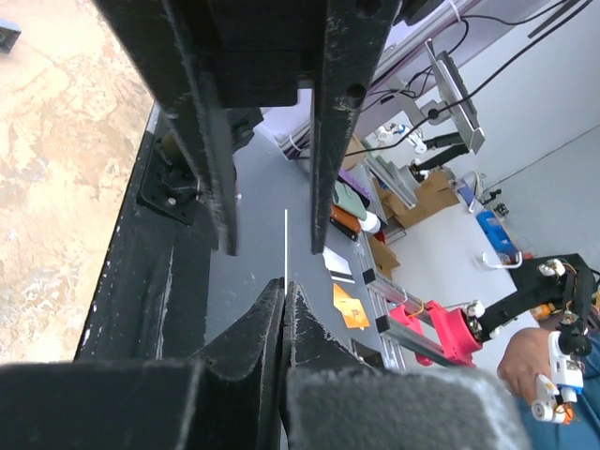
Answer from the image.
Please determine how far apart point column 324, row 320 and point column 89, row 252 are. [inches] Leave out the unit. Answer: 13.9
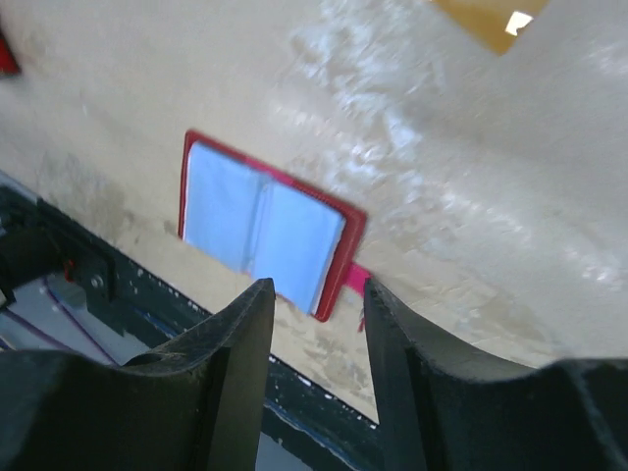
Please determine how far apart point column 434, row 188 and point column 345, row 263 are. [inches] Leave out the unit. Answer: 3.2
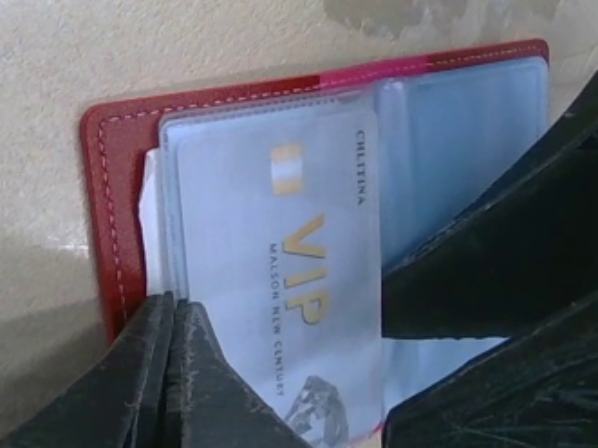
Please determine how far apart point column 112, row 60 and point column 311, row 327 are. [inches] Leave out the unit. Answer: 3.1
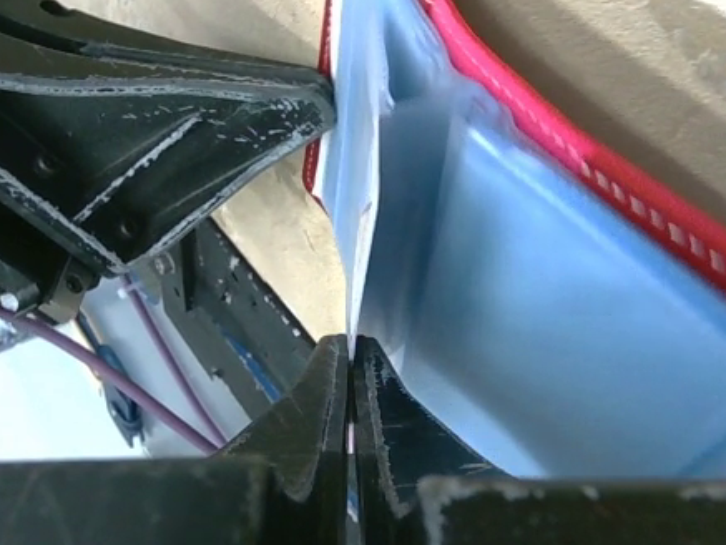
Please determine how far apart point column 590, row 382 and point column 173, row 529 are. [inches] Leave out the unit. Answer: 4.4
